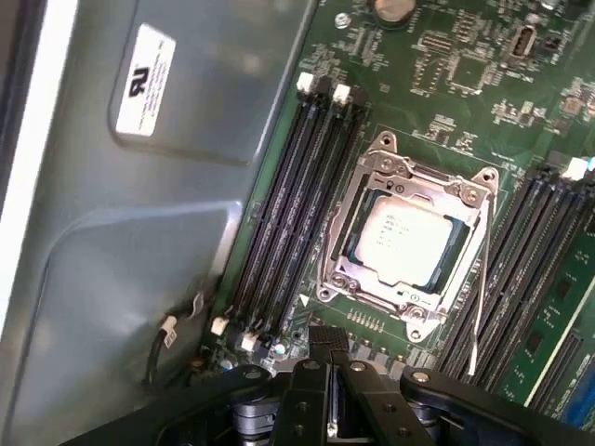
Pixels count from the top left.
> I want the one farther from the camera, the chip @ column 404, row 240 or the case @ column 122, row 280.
The chip
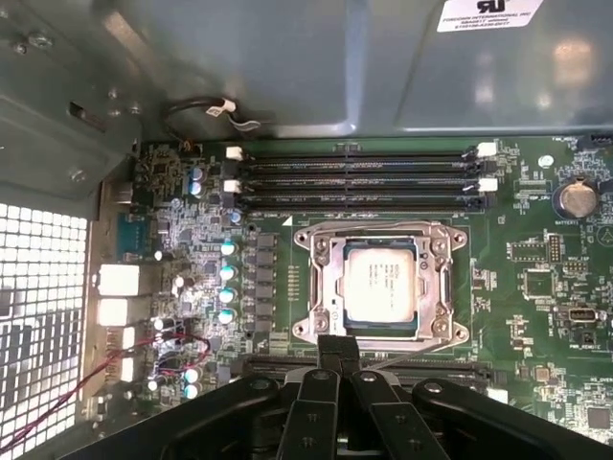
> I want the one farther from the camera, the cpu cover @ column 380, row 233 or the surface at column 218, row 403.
The cpu cover @ column 380, row 233
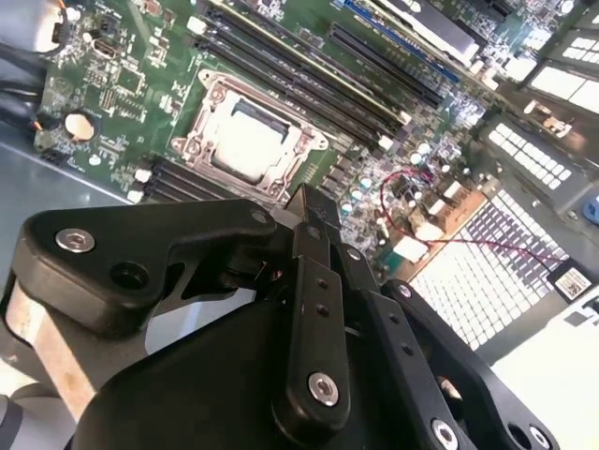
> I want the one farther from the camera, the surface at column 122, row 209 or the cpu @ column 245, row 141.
The cpu @ column 245, row 141
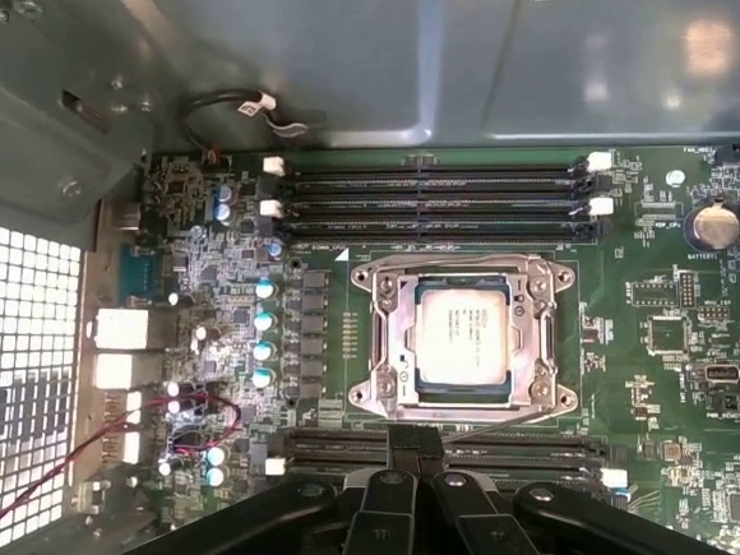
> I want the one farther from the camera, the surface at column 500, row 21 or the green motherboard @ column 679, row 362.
The green motherboard @ column 679, row 362
